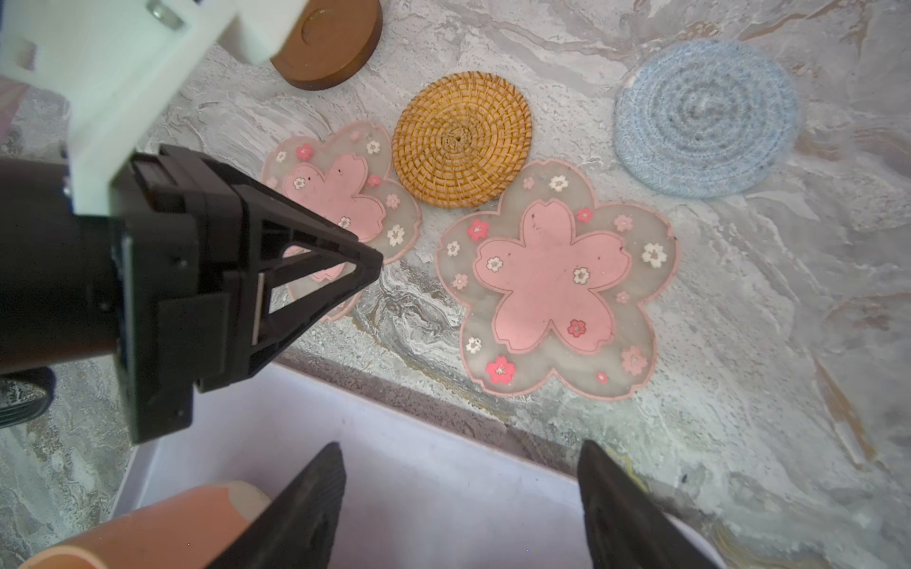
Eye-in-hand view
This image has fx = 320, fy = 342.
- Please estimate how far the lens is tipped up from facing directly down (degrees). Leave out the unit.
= 16
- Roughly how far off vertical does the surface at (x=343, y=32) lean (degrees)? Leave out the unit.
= 87
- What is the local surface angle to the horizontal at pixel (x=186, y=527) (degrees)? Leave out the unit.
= 88
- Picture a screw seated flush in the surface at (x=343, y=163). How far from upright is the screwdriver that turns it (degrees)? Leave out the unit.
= 1
